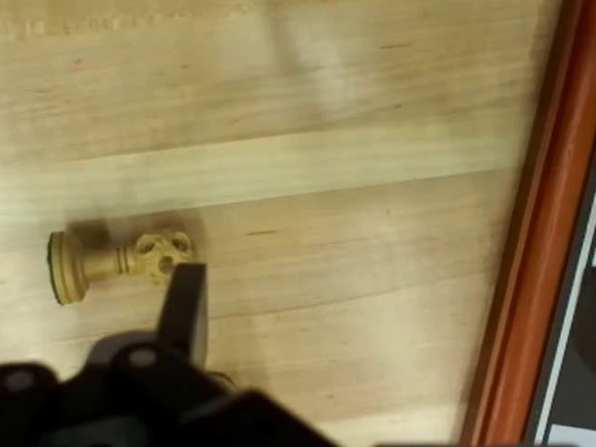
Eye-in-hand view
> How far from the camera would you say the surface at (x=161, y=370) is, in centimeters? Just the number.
11.0
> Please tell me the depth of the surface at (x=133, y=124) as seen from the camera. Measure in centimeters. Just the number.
28.6
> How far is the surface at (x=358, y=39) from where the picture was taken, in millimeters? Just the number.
289
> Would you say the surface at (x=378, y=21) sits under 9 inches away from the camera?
No.
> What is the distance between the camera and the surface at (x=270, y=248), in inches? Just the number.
11.7
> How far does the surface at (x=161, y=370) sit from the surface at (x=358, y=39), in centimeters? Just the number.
21.2
